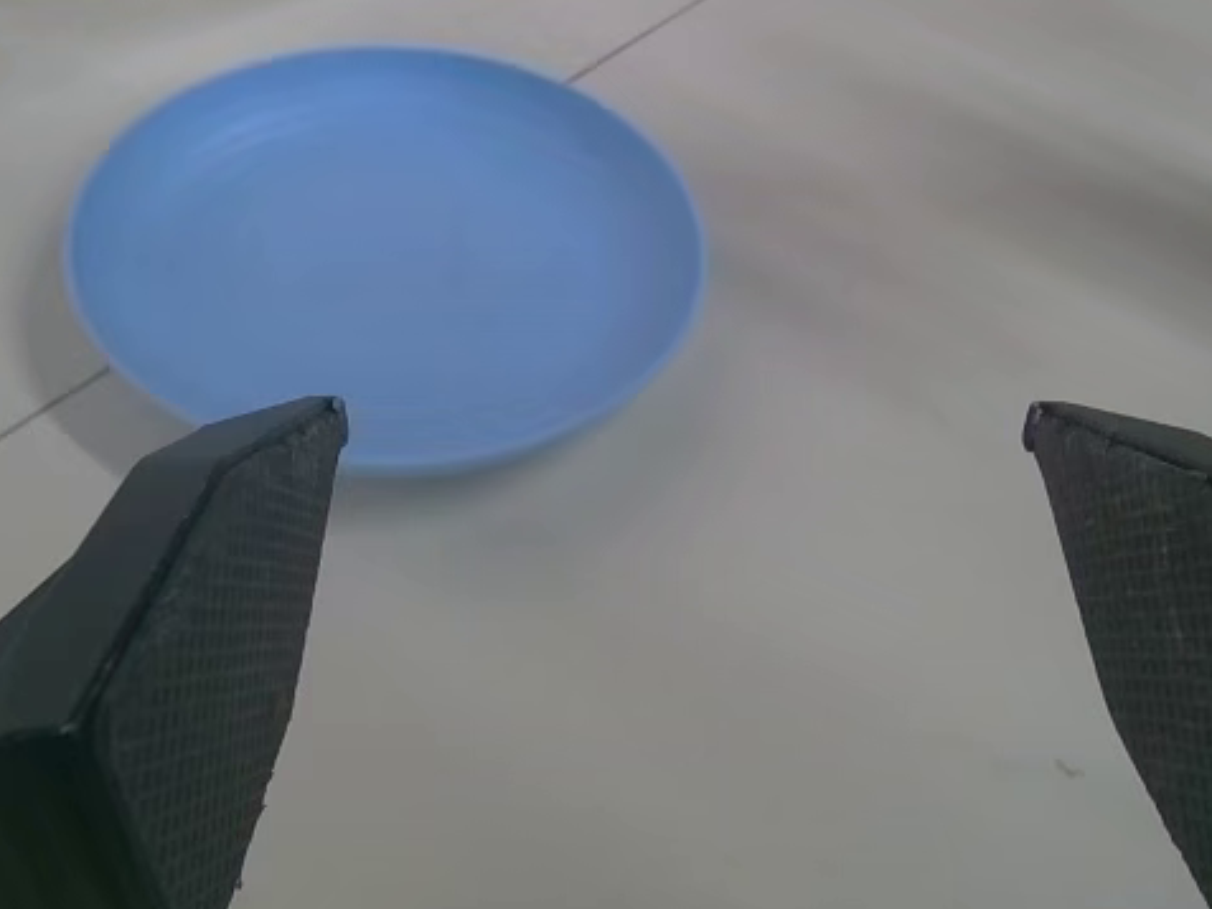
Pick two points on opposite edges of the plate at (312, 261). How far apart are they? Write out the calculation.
Physical size ≈ 18.3 cm
Endpoints: (67, 261), (702, 261)
Size in pixels = 702 - 67 = 635 px
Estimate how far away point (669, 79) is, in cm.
41.9
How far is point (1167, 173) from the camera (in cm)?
42.2
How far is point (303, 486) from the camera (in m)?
0.091
